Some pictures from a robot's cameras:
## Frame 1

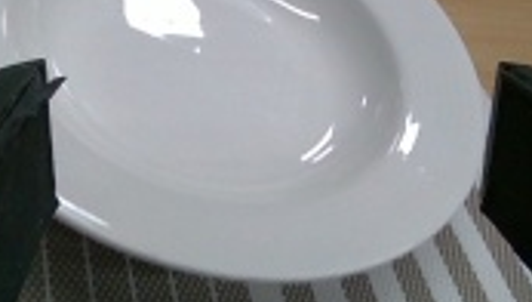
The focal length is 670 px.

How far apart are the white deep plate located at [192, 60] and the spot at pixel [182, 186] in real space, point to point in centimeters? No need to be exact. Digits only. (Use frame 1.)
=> 6
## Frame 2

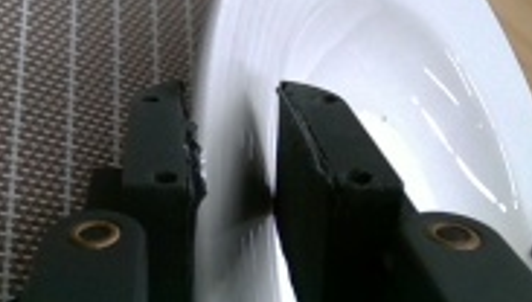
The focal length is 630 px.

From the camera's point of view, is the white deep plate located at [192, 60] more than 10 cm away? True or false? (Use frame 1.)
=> true
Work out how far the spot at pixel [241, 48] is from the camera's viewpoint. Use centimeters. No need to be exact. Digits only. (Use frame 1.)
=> 28
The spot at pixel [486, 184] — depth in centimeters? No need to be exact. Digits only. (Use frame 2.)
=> 23
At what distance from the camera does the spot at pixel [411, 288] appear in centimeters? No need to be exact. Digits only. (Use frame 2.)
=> 7
